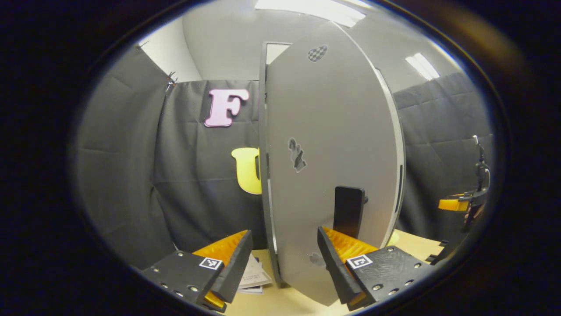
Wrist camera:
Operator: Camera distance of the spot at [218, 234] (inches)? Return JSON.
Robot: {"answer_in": 27.7}
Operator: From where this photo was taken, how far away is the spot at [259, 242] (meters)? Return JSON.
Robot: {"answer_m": 0.772}
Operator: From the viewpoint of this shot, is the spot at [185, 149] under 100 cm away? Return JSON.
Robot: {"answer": true}
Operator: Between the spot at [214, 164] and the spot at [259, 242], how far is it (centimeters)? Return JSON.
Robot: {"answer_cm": 64.4}
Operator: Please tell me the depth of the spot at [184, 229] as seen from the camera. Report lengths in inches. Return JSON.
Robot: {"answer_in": 23.9}
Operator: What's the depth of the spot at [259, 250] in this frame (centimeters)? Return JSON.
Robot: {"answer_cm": 71.8}
